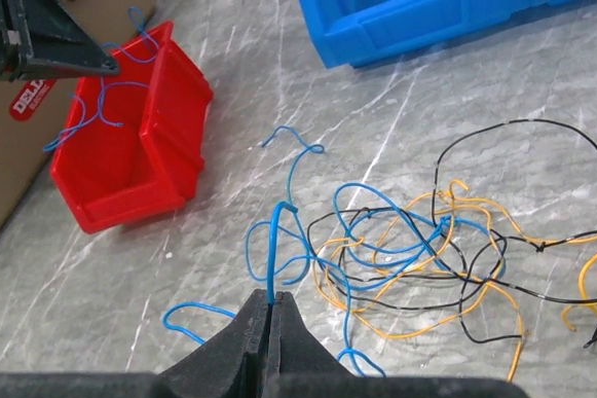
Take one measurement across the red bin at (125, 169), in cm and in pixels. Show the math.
Physical span ≈ 17.6 cm
Edges: (55, 183), (210, 91)
Span in the image = √((210 - 55)² + (183 - 91)²) = 180 px
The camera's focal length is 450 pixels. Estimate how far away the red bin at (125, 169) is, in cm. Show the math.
Depth = focal length · physical span / span in the image = 450 · 17.6 / 180 = 44.0 cm
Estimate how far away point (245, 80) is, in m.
0.46
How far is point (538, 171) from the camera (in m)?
0.28
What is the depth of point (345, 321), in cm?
29.5
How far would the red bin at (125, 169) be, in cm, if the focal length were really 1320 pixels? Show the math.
Depth = focal length · physical span / span in the image = 1320 · 17.6 / 180 = 129.1 cm
